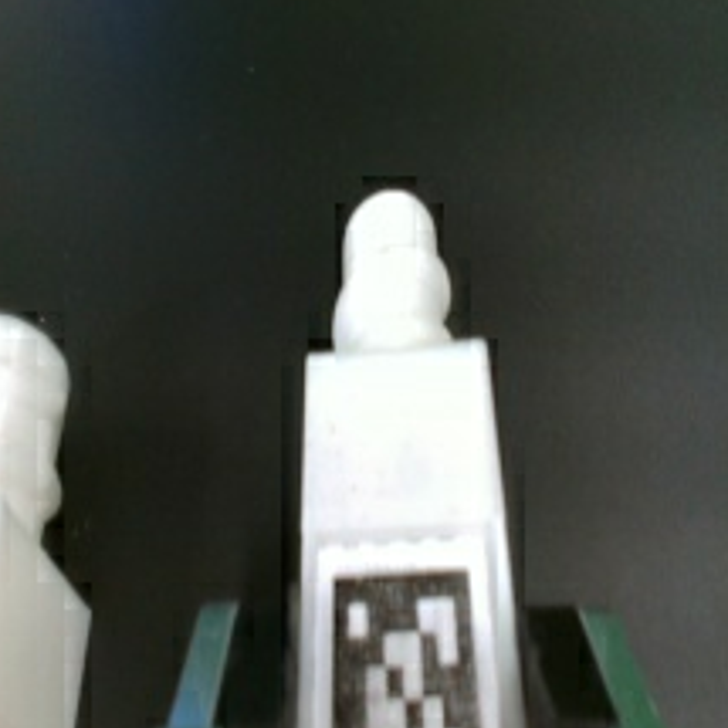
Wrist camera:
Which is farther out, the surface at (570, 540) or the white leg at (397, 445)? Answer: the surface at (570, 540)
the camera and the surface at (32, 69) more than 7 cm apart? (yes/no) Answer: yes
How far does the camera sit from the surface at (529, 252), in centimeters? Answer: 13 cm
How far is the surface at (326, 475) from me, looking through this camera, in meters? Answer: 0.08 m
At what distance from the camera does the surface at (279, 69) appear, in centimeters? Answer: 16 cm
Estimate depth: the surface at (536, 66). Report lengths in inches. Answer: 6 in
